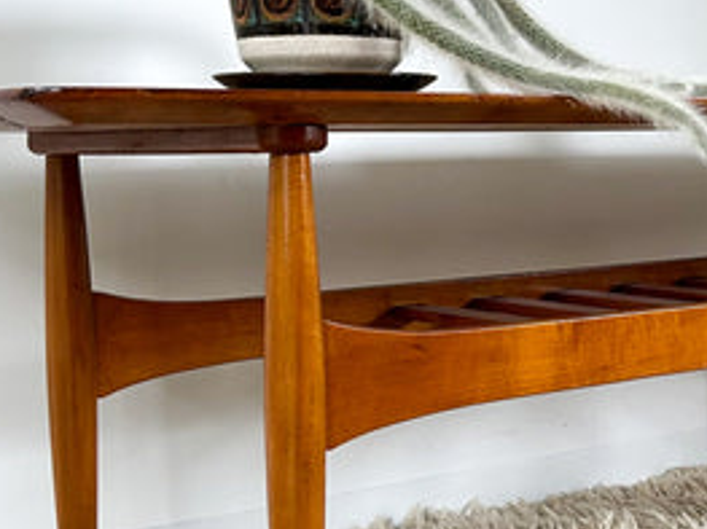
<question>The tapered wooden leg at (297,455) or the wooden slat at (447,315): which one is farther away from the camera?</question>
<answer>wooden slat</answer>
